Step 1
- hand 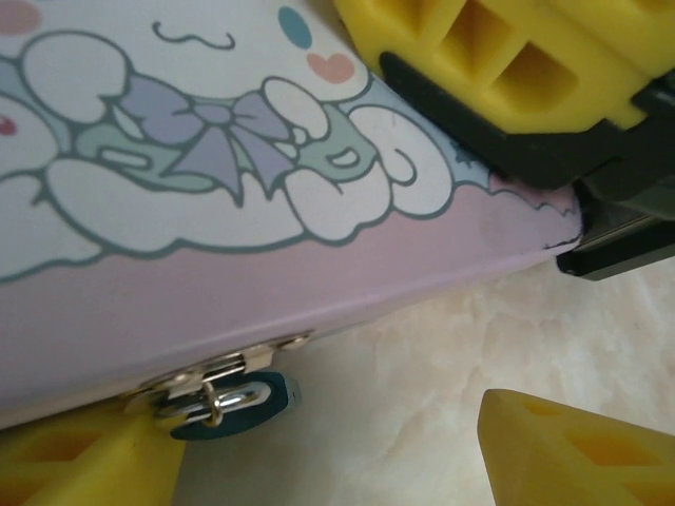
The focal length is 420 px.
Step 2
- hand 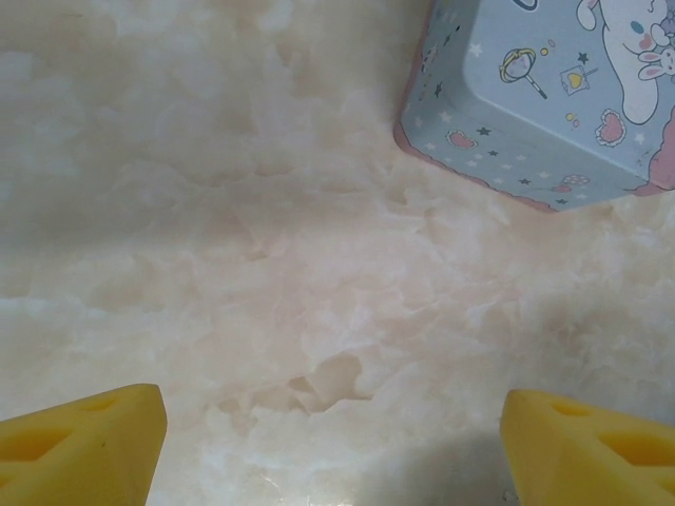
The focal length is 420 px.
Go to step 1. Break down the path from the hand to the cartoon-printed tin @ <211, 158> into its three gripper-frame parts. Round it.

Go 1 centimetre left, 6 centimetres up and 2 centimetres back.

